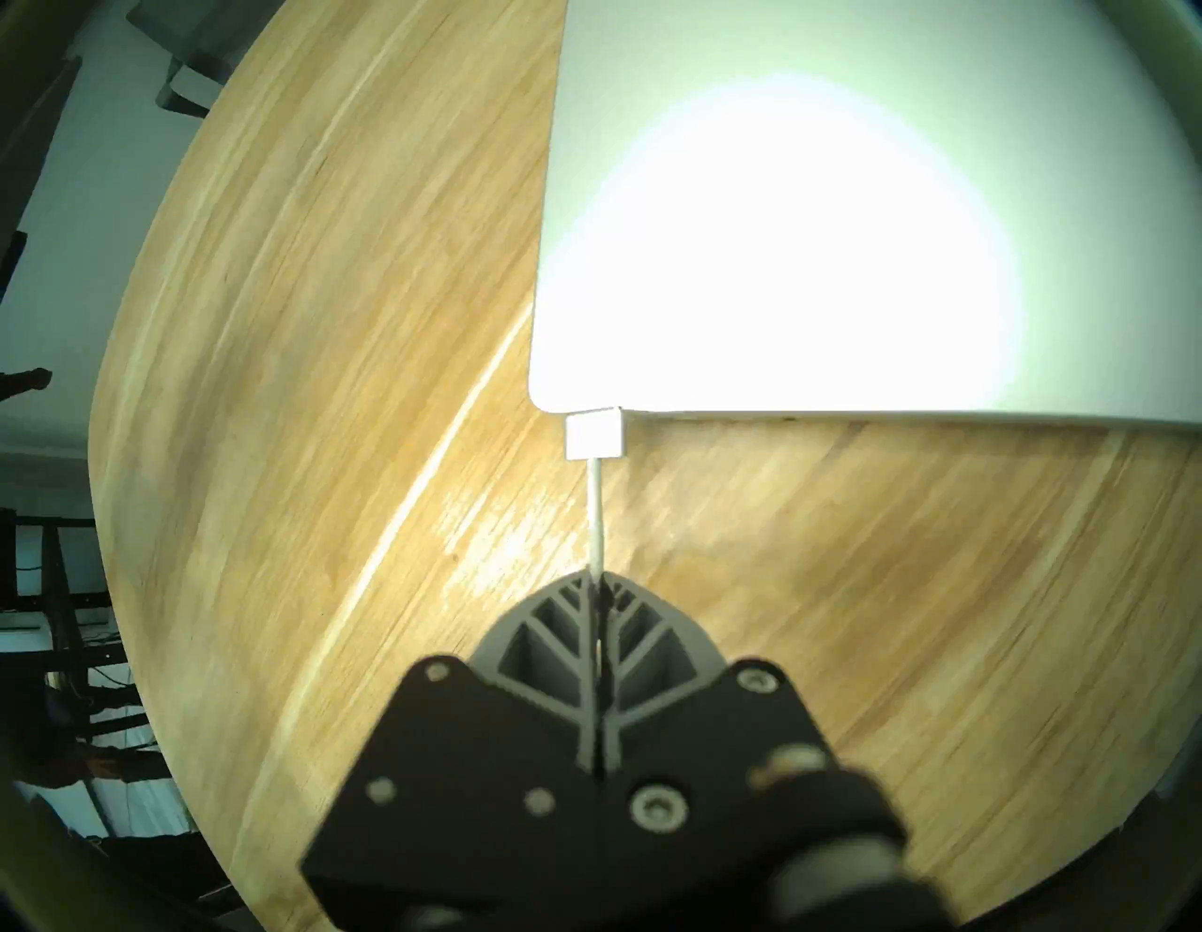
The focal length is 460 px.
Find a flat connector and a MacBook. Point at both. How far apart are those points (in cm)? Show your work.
Flat connector: at (595, 434), depth ≈ 12.0 cm
MacBook: at (812, 260), depth ≈ 10.8 cm
Offset in the image plane ≈ 6.9 cm
Depth offset = 12.0 - 10.8 = 1.2 cm
Straight-line distance = √(offset in the image plane² + depth offset²) = √(6.9² + 1.2²) = 7.0 cm
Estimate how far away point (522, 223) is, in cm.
16.5
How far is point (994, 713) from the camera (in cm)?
9.5
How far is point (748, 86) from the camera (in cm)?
11.7
